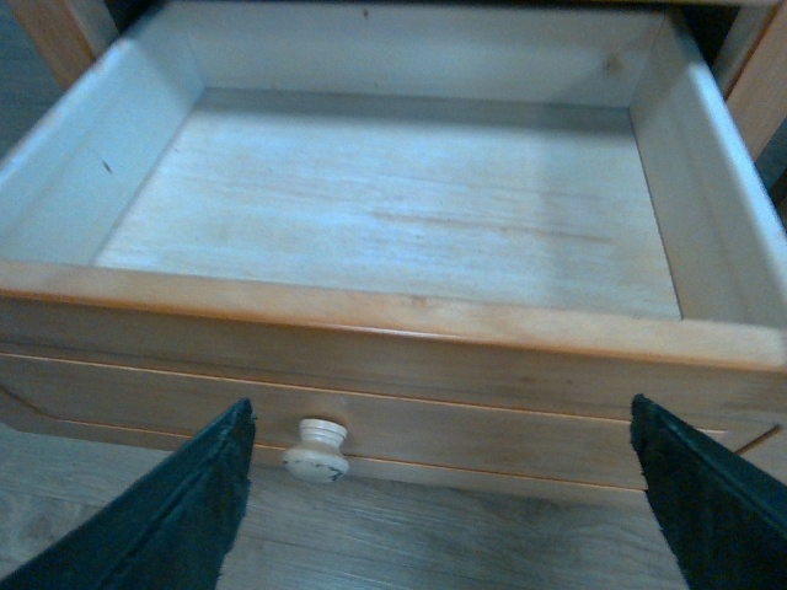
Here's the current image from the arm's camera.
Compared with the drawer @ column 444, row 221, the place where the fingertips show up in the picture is lower.
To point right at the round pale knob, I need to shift 1.4 in left and 2.7 in down.
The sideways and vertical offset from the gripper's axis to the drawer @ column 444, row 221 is 0.9 in right and 1.5 in down.
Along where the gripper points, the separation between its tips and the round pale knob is 1.9 in.
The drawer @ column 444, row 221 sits 8.5 in from the gripper's fingertips.
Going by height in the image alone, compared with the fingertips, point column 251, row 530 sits lower.
